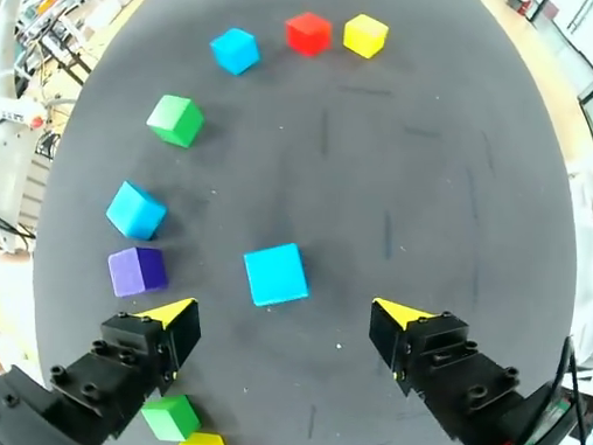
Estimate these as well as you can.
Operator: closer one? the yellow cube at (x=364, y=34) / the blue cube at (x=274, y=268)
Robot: Closer: the blue cube
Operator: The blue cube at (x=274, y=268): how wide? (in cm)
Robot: Probably around 3.0 centimetres.
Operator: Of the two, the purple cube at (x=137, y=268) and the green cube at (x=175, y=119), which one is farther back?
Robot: The green cube is deeper.
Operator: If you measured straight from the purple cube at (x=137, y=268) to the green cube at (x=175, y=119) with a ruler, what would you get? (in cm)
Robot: roughly 10.7 centimetres
